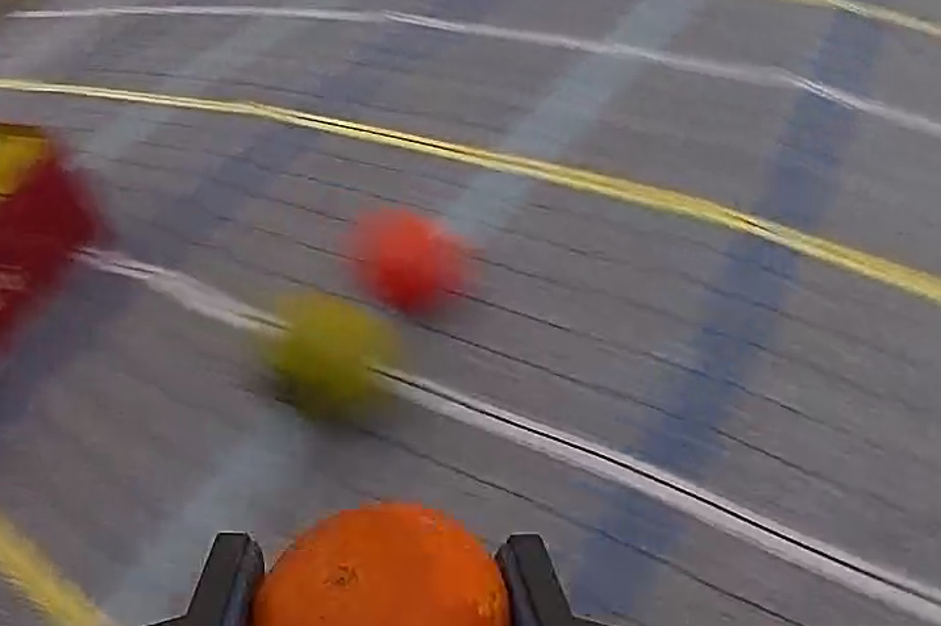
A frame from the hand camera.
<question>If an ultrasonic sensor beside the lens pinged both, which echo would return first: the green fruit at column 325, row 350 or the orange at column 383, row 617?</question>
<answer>the orange</answer>
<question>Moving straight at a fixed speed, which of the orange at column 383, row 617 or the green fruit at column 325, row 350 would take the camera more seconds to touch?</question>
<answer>the green fruit</answer>
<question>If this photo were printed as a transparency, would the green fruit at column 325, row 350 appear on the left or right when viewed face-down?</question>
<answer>right</answer>
